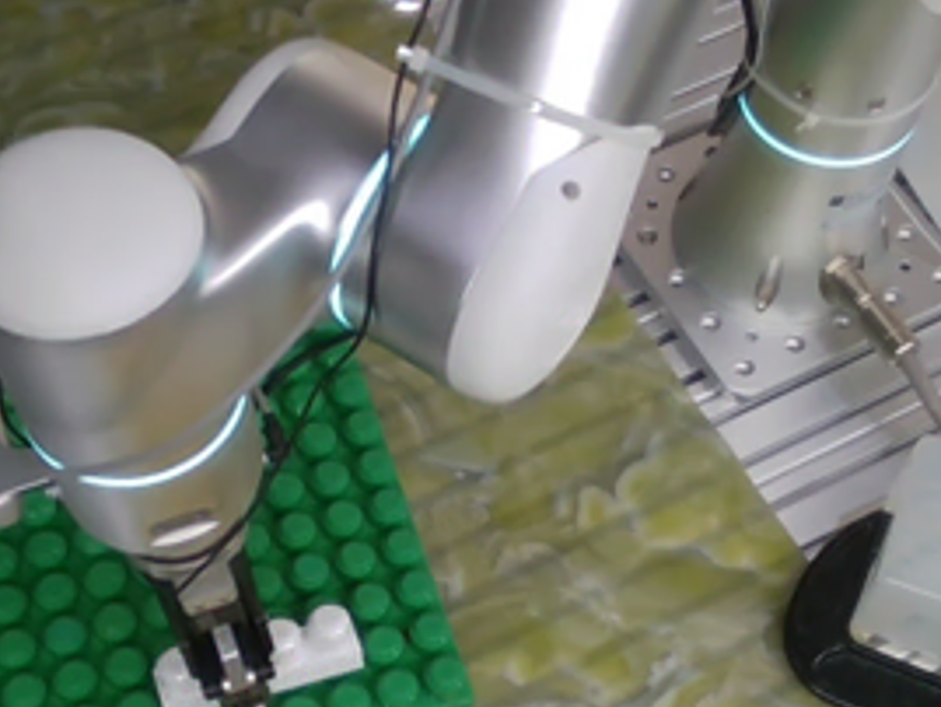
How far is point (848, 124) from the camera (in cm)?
104.5
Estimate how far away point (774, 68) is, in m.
1.04
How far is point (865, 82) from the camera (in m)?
1.01
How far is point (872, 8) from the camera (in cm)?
96.5
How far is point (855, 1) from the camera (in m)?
0.97
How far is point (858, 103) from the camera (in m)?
1.03
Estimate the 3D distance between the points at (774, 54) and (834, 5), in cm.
6.5
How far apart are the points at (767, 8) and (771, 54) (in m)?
0.03
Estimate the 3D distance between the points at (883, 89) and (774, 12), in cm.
8.4
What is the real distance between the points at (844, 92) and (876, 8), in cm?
6.8
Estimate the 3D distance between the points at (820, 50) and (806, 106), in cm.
4.6
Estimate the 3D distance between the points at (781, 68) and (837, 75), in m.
0.04
